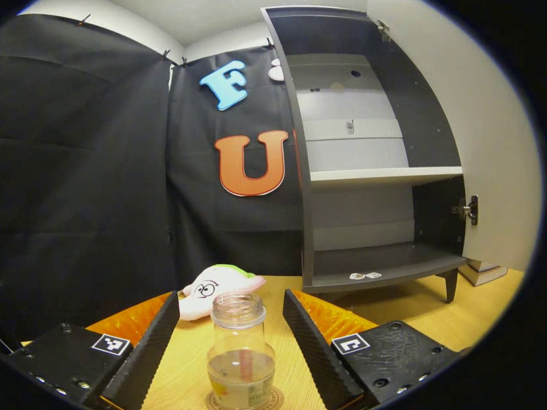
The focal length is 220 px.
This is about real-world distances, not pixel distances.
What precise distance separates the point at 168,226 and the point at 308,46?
1.01 metres

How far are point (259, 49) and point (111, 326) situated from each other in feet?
4.36

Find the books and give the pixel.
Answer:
(483,267)

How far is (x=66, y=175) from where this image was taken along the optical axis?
474 millimetres

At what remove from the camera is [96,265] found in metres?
0.56

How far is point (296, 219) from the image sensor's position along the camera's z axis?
767mm

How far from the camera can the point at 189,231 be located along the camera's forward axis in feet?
2.83

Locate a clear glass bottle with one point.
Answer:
[240, 357]

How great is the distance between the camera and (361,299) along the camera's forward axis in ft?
1.58

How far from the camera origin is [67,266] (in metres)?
0.46

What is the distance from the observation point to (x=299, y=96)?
60.8 cm

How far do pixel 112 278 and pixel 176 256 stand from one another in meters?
0.32

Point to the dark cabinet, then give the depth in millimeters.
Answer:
(377, 158), 574 millimeters

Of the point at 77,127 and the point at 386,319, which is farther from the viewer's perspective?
the point at 77,127

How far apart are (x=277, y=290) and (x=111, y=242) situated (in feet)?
2.10

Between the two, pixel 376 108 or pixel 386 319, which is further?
pixel 376 108

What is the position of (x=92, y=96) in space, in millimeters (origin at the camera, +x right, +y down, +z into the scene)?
(-683, -495, 486)

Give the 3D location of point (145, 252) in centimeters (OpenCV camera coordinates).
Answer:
(-51.6, 23.1, 73.4)

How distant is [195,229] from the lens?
872 mm

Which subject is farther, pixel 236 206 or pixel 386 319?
pixel 236 206
